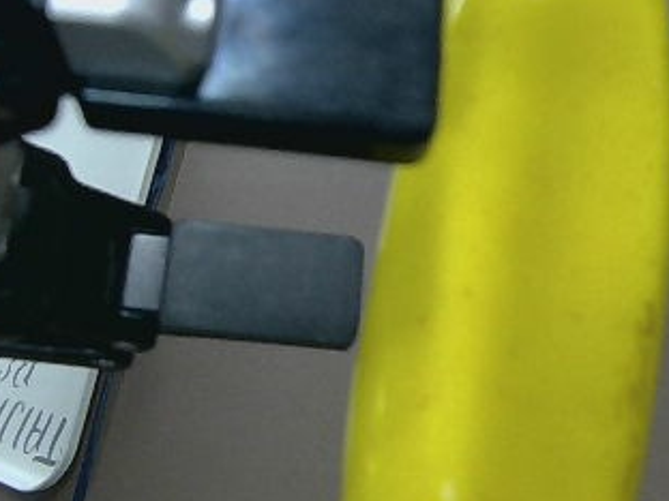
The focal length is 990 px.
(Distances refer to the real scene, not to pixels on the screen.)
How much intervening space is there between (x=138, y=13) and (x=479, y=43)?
0.047m

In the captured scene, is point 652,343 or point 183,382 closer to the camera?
point 652,343

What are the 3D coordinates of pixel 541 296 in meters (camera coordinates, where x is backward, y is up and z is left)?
(-0.129, -0.006, -0.027)

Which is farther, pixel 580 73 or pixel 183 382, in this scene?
pixel 183 382

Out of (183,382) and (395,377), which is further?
(183,382)

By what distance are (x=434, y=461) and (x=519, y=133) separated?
45 mm

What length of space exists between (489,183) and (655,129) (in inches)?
0.94

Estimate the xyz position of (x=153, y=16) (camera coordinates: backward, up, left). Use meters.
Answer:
(-0.136, 0.032, 0.025)

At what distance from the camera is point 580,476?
0.420 feet

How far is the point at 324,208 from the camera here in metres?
0.528

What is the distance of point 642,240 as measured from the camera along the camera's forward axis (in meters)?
0.131

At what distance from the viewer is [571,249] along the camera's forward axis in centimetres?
13.0

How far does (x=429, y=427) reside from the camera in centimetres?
12.9

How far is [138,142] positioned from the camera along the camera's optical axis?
0.629 m

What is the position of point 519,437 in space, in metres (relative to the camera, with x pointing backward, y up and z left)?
(-0.127, -0.024, -0.024)

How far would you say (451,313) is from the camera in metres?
0.131

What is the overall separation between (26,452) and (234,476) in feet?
0.570

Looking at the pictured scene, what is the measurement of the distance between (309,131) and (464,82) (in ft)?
0.076

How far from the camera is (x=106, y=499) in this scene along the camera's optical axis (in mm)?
568

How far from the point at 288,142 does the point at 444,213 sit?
0.087 feet

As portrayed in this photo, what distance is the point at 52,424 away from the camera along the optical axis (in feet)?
2.005
